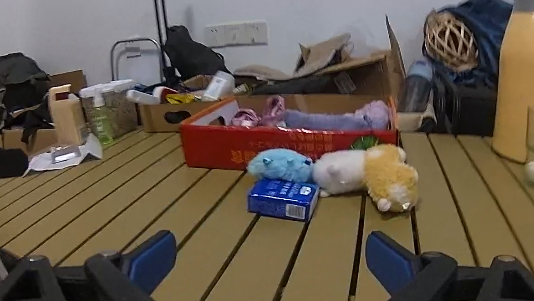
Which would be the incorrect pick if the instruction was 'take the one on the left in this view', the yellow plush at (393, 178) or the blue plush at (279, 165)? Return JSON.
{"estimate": "the yellow plush"}
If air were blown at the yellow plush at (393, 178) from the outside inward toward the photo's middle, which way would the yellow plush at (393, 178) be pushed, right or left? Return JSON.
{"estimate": "left"}
